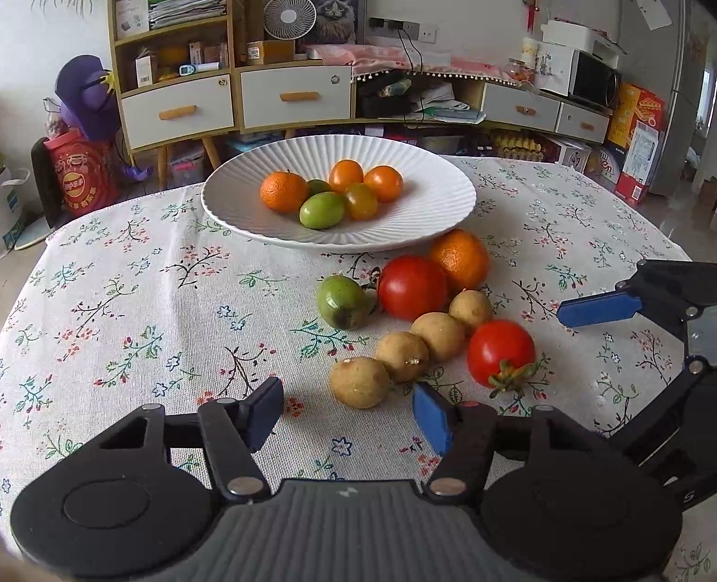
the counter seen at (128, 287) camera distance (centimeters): 20.9
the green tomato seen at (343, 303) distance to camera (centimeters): 18.0
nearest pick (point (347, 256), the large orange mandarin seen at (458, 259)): large orange mandarin seen at (458, 259)
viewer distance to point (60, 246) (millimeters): 250
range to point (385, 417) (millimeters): 152
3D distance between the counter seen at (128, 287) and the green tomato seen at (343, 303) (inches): 6.4
